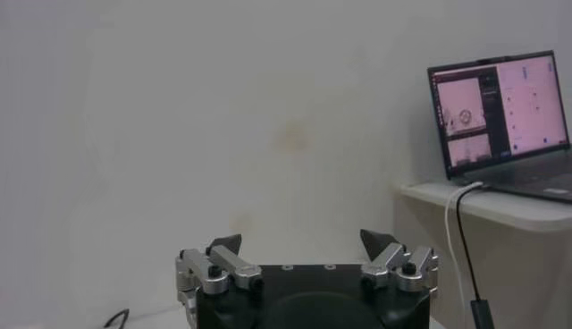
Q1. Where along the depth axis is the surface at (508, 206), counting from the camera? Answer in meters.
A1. It's 0.47 meters away.

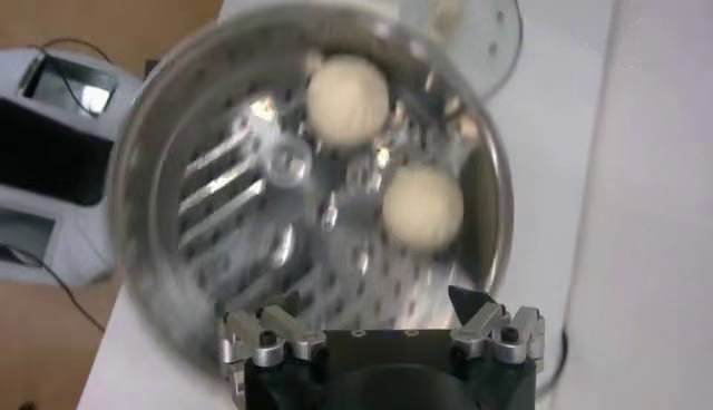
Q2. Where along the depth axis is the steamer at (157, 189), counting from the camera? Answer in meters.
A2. It's 0.30 meters away.

